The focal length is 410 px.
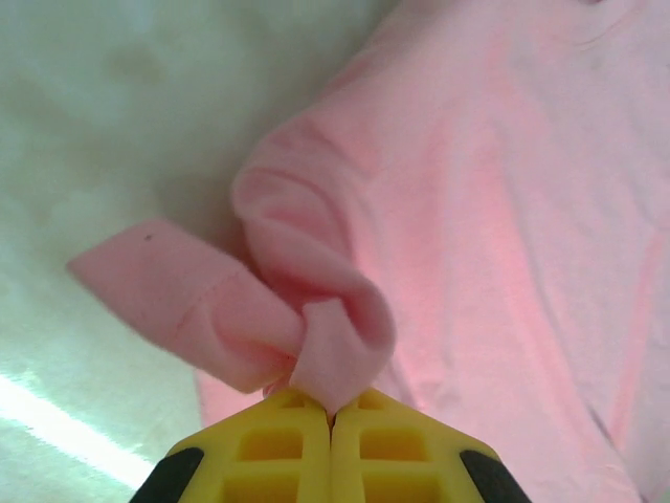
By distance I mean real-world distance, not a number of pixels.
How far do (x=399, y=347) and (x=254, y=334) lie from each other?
0.09 meters

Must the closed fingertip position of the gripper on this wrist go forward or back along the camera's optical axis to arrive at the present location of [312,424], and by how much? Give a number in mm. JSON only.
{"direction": "back", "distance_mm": 22}

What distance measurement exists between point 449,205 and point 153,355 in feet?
0.42

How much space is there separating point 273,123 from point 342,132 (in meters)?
0.02

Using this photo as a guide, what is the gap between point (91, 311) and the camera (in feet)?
0.38

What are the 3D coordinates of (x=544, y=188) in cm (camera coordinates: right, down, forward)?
(11.1, -3.4, 21.0)

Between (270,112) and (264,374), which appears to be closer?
(264,374)

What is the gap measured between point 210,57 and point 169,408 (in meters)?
0.11

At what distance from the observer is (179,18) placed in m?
0.11

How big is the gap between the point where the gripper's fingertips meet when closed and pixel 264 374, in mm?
23

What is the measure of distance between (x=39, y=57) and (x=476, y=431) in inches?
10.05

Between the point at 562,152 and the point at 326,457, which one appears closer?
the point at 326,457

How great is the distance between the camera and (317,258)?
0.12 metres

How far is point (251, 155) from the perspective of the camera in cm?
12.6

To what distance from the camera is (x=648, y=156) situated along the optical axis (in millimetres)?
254

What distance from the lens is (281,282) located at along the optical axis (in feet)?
0.40

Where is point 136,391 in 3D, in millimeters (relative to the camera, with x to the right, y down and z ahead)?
(-61, 43, 130)

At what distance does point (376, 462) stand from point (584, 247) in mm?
237

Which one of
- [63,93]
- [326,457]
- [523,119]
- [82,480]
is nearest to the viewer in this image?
[326,457]

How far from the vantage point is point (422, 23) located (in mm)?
139

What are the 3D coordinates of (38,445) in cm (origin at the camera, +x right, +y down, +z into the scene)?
(-8.5, 5.6, 11.9)

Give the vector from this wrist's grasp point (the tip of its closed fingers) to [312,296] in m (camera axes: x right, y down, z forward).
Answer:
(-0.005, -0.022, 0.028)

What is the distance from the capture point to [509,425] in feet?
0.83

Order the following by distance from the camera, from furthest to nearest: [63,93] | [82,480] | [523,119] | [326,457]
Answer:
1. [523,119]
2. [82,480]
3. [63,93]
4. [326,457]

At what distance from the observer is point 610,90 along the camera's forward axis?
0.710 feet

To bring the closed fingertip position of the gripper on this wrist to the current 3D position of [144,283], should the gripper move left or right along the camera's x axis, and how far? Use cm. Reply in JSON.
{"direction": "left", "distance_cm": 4.7}

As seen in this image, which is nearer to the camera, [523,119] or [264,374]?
[264,374]
